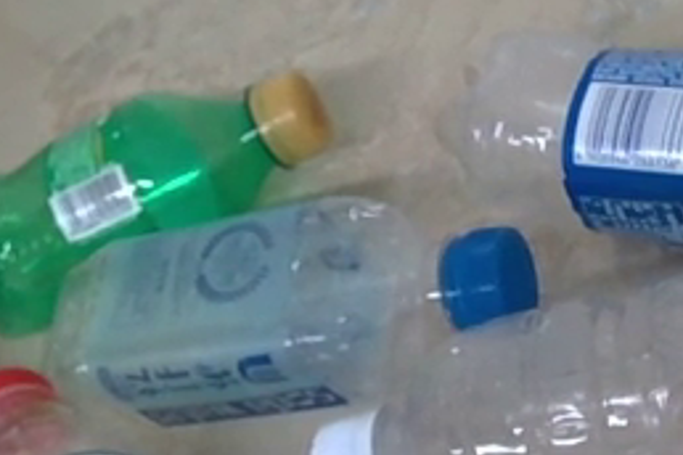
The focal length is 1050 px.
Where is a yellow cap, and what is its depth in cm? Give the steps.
Location: (289, 115)
Edges: (270, 78), (310, 156)
Span in pixels = sqrt((310 - 270)^2 + (156 - 78)^2) = 88 px
Real span ≈ 3.0 cm
Distance from the camera = focal length * real span / span in pixels = 1050 * 3.0 / 88 = 35.8 cm
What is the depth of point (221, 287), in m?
0.320
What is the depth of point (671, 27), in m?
0.360
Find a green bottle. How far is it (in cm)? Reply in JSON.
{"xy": [170, 162], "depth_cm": 36.2}
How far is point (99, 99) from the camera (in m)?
0.481
